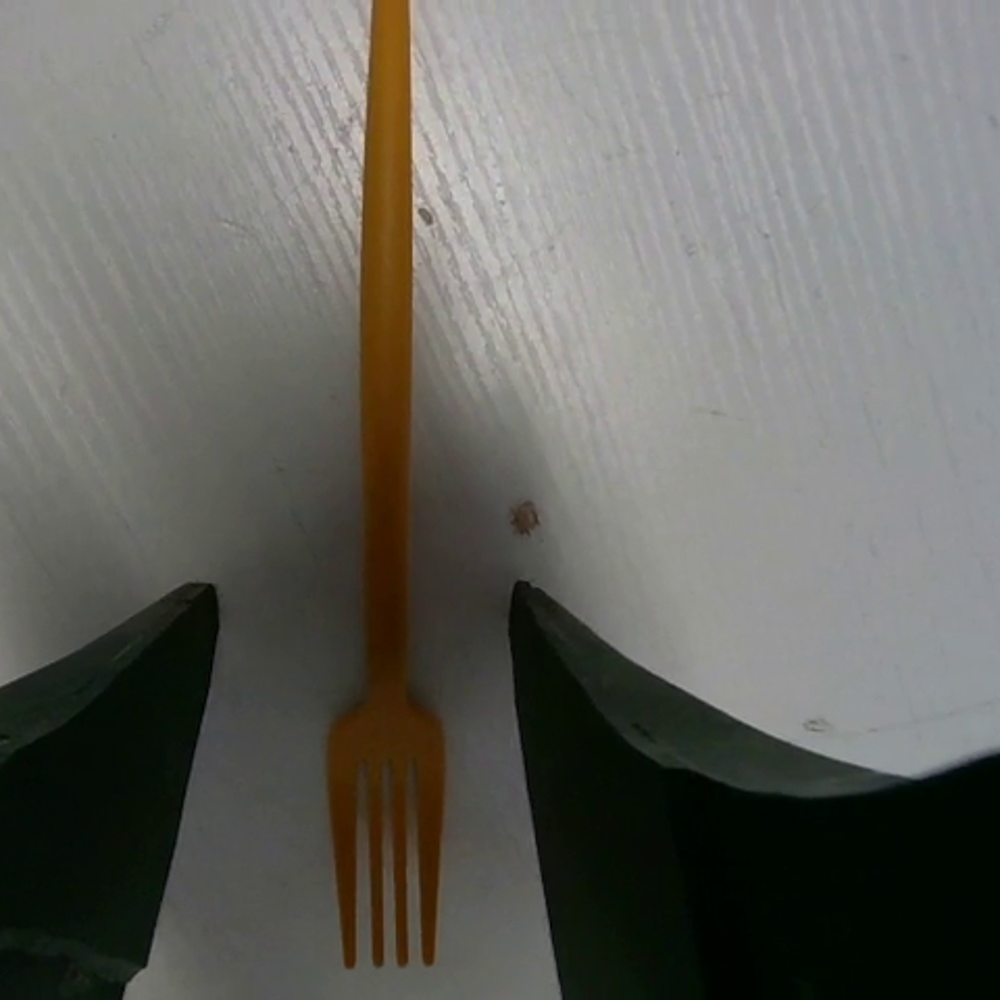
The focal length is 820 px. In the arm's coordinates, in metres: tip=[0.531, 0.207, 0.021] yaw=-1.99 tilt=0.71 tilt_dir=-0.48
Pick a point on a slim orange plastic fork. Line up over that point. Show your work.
Slim orange plastic fork: pixel (384, 751)
Spot straight below the gripper: (361, 603)
Offset right in the image: about 0.004 m
Offset up in the image: about -0.030 m
Image right, in the arm's axes = (cos(yaw), sin(yaw)) = (cos(-1.99), sin(-1.99)) = (-0.407, -0.913)
Image up, in the arm's axes = (-sin(yaw), cos(yaw)) = (0.913, -0.407)
Move = offset right * image right + offset up * image up = 0.004 * (-0.407, -0.913) + (-0.030) * (0.913, -0.407) = (-0.029, 0.009) m
Target = tip + move = (0.531, 0.207) + (-0.029, 0.009) = (0.502, 0.216) m
Length of the move = sqrt((-0.029)^2 + 0.009^2) = 0.030 m
Already lined up (within 0.02 m)? 0.030 >= 0.02, so no
